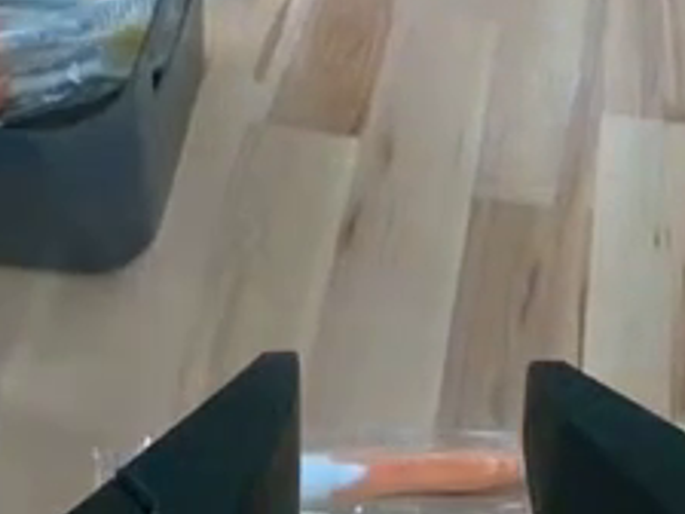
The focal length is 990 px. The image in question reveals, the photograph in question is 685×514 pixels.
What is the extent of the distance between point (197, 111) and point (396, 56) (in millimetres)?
84

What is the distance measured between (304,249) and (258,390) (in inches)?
9.95

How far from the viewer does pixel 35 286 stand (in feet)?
1.12

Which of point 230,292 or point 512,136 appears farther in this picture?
point 512,136

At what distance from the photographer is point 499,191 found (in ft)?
1.19

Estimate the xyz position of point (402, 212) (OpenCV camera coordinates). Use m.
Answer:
(0.021, -0.016, 0.358)

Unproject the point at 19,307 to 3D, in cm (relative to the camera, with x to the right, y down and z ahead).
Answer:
(-11.1, 1.7, 33.7)

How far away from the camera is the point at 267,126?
0.38 meters

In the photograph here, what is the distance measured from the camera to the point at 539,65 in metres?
0.40

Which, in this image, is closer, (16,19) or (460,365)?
(460,365)

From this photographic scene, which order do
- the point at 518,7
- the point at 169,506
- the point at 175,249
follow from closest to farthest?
the point at 169,506, the point at 175,249, the point at 518,7

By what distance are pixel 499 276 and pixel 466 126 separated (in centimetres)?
7.0

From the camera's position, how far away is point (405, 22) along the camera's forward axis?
1.367ft

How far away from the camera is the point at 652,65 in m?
0.40

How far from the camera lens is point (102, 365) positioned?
1.061 feet

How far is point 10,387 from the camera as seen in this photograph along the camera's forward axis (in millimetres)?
320

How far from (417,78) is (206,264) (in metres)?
0.12
